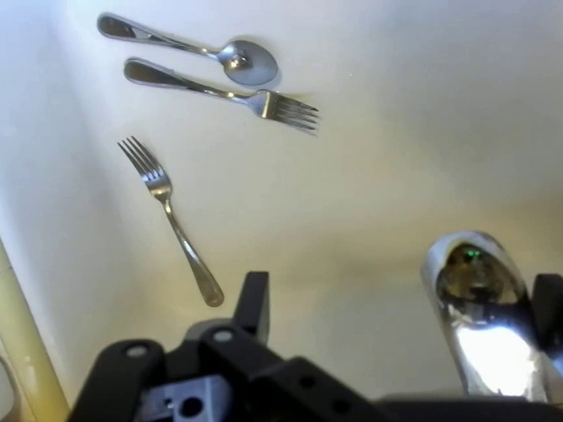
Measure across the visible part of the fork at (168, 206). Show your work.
Actual span ~ 21.3 cm
Edges: (130, 137), (221, 302)
Span in pixels = sqrt((221 - 130)**2 + (302 - 137)**2) = 188 px
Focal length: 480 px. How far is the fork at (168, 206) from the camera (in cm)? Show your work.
Depth = focal length * actual span / span in pixels = 480 * 21.3 / 188 = 54.4 cm
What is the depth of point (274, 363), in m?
0.10
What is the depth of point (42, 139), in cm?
45.1
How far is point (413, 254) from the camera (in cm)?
53.2
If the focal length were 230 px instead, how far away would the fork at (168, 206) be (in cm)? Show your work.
Depth = focal length * actual span / span in pixels = 230 * 21.3 / 188 = 26.1 cm
